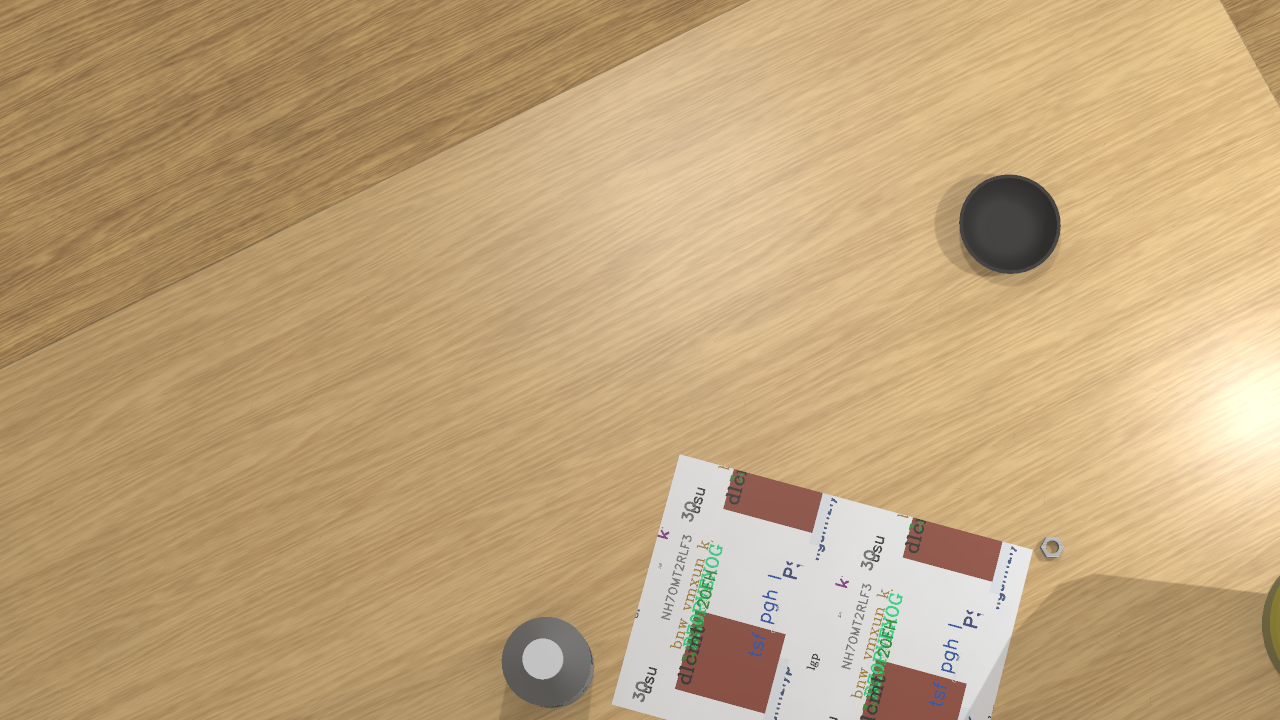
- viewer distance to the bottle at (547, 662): 6.1 feet
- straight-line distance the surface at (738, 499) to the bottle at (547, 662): 0.9 feet
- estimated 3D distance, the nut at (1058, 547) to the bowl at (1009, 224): 0.9 feet
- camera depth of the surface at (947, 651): 6.7 feet
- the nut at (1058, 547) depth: 6.7 feet
